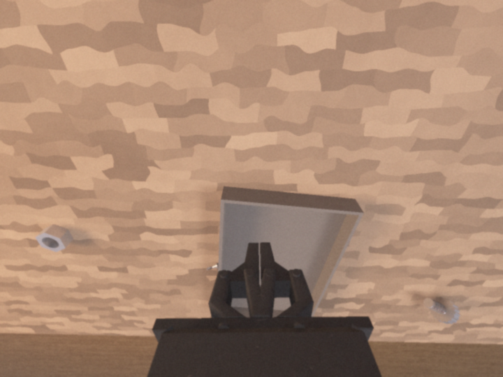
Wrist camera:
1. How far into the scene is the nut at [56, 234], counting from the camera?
300 mm.
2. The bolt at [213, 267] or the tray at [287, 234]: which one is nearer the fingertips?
The tray.
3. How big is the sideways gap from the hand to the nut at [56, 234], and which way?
264 mm to the left.
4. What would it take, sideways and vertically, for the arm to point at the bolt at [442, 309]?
299 mm to the right and 236 mm down.
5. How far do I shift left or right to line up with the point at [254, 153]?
3 mm to the left.
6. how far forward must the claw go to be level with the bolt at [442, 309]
104 mm.
